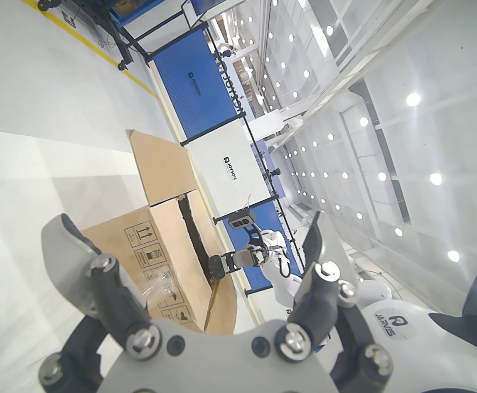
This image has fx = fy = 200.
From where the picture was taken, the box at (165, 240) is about 0.29m away.
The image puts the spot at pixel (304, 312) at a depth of 0.07m.
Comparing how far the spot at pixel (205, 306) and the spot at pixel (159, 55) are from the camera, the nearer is the spot at pixel (205, 306).
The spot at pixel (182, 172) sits 0.46m from the camera.
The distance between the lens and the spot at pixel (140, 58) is 2.95m.
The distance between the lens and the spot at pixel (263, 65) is 7.29m.
